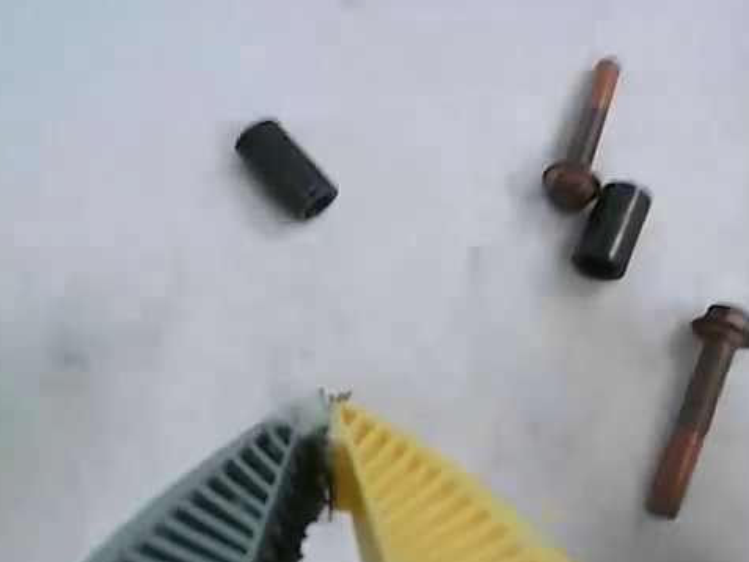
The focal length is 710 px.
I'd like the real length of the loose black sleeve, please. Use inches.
1.4 inches.

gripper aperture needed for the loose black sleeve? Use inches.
0.7 inches.

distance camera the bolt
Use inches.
10.2 inches.

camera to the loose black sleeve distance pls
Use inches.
9.0 inches.

